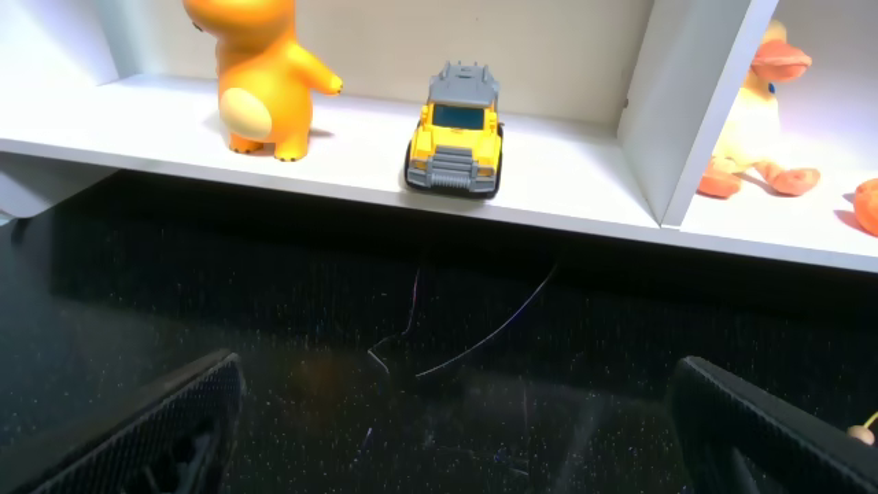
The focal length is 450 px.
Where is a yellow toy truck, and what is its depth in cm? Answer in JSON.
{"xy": [456, 146], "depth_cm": 27.2}
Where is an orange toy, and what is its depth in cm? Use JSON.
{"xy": [867, 191], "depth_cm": 31.0}
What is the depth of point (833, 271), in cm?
41.8
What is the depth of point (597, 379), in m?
0.299
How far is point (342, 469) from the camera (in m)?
0.238
